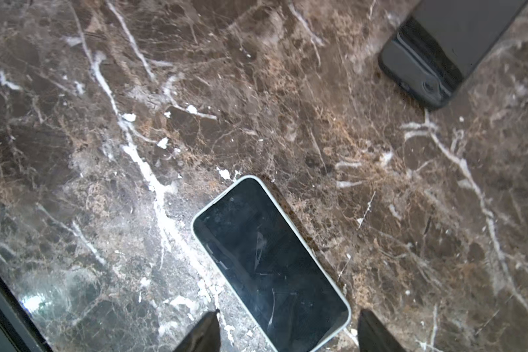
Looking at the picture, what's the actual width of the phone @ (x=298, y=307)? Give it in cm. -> About 7.3 cm.
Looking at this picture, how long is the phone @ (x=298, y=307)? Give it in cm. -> Approximately 15.0 cm.
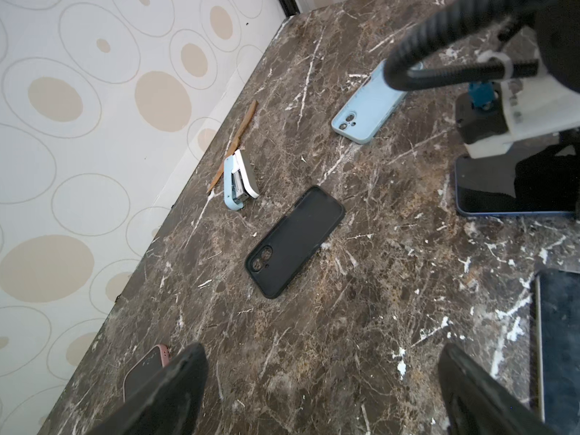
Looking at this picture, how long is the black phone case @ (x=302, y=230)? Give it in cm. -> Approximately 14.9 cm.
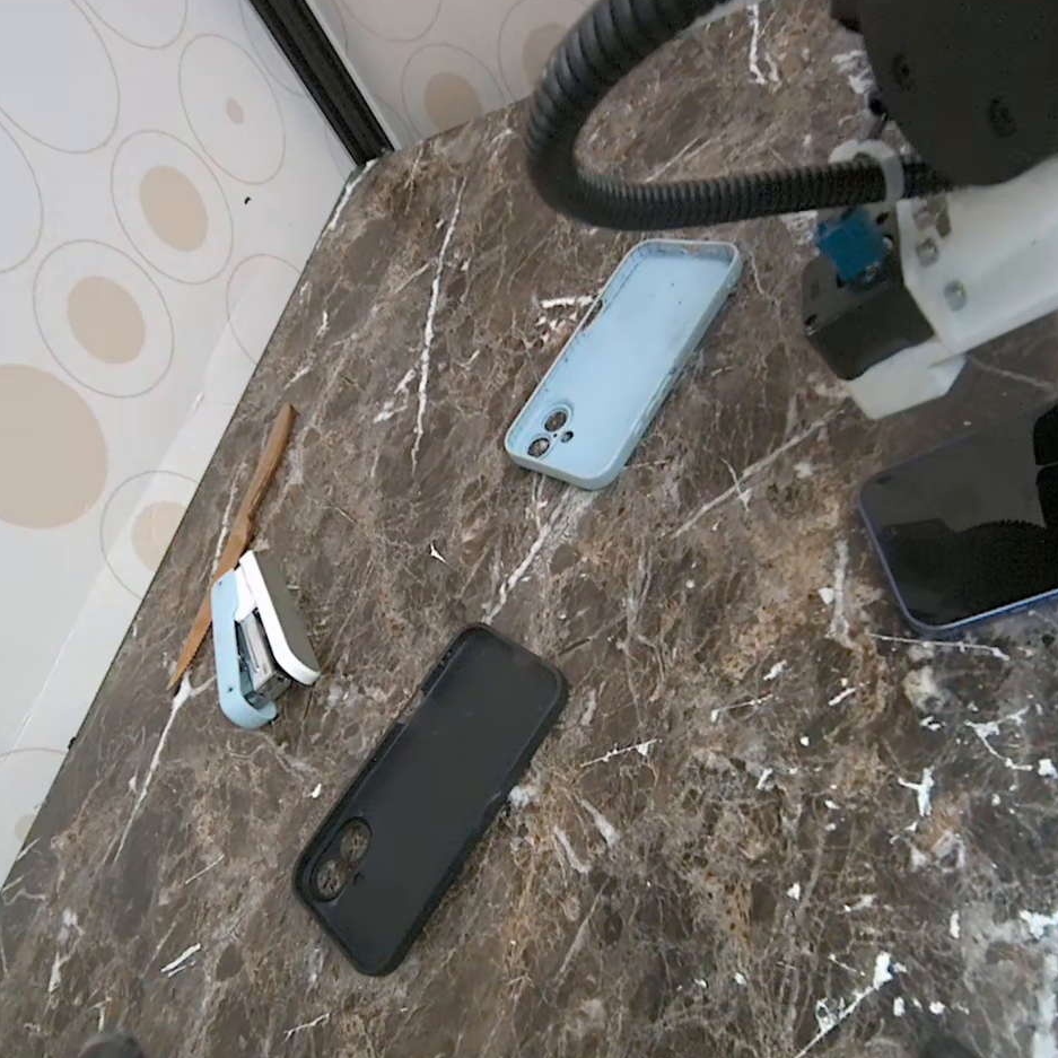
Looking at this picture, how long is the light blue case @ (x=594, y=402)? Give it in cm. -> Approximately 15.3 cm.
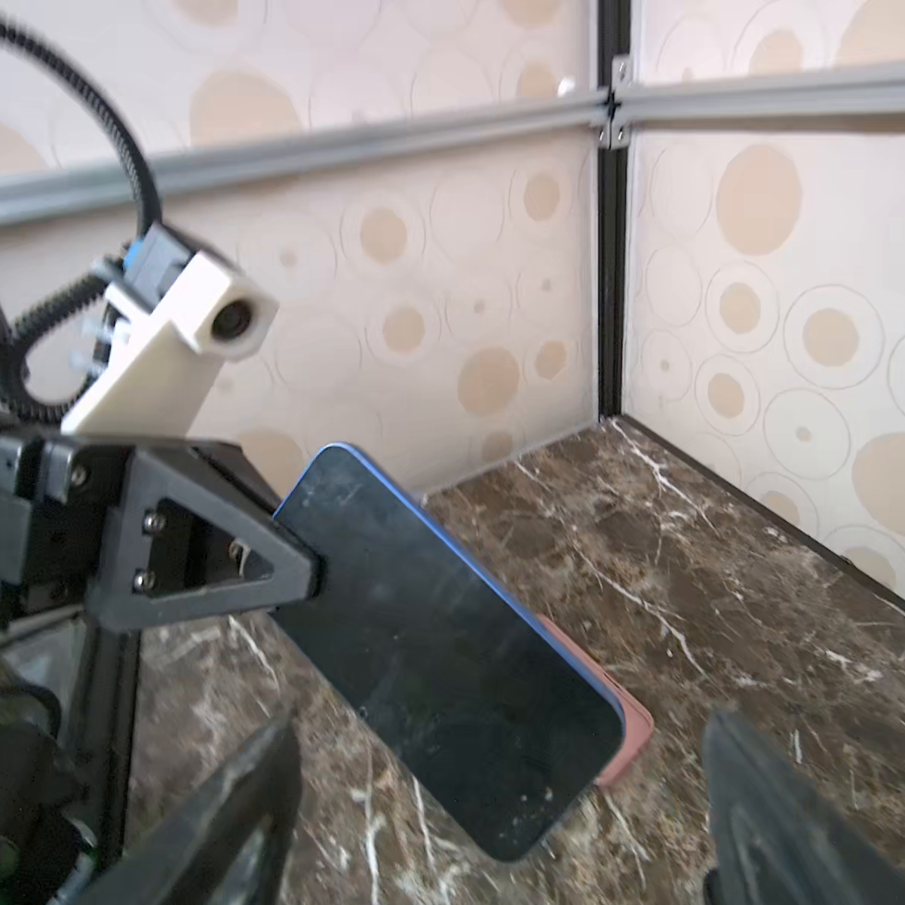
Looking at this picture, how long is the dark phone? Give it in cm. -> Approximately 14.3 cm.
